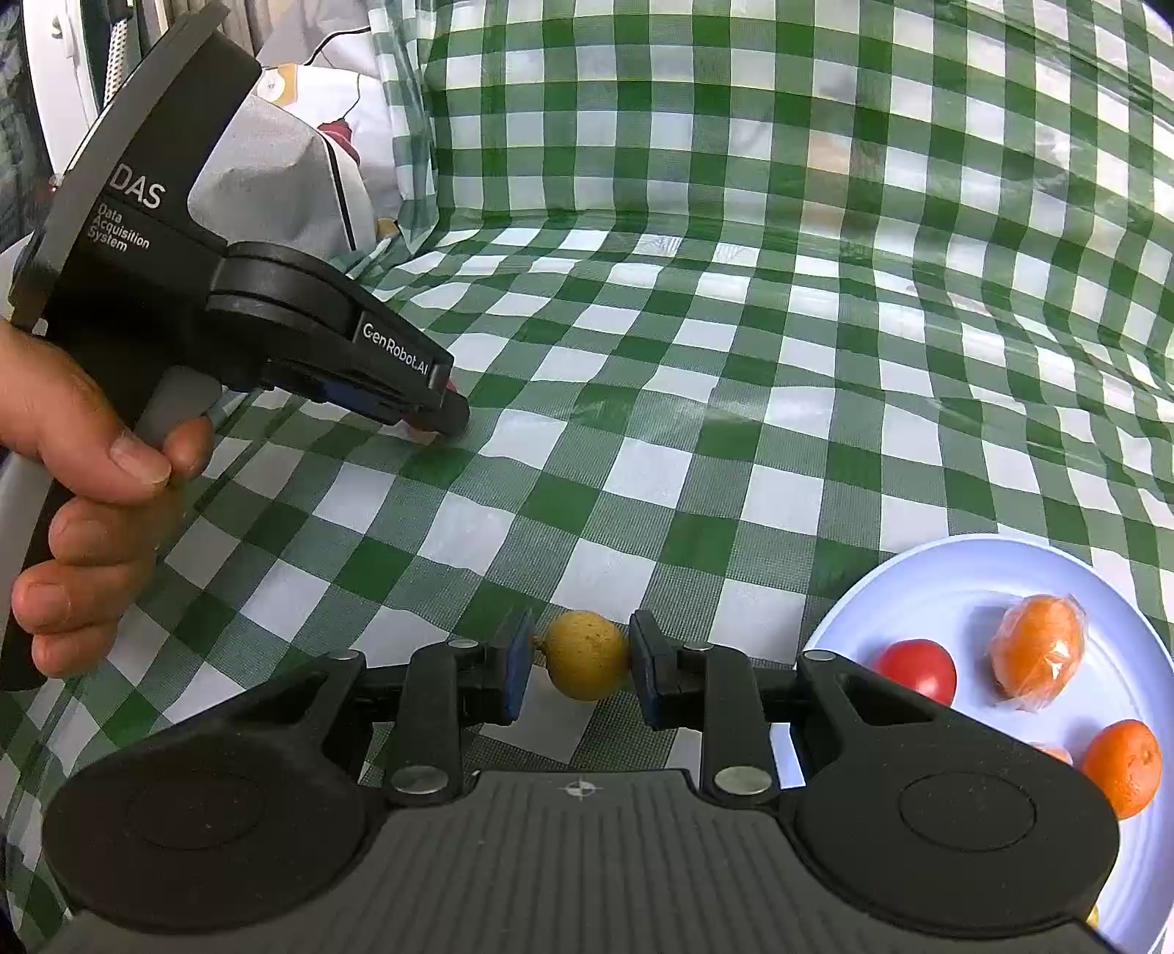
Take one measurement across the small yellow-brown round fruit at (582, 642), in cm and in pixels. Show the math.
Physical size ≈ 2.2 cm
Endpoints: (572, 611), (600, 699)
Size in the image = √((600 - 572)² + (699 - 611)²) = 92 px
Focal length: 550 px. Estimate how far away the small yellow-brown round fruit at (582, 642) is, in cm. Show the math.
Depth = focal length × physical size / size in the image = 550 × 2.2 / 92 = 13.2 cm
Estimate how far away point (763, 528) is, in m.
0.215
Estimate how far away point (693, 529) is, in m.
0.219
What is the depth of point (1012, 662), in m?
0.137
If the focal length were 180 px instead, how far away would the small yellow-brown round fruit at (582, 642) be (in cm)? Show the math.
Depth = focal length × physical size / size in the image = 180 × 2.2 / 92 = 4.3 cm
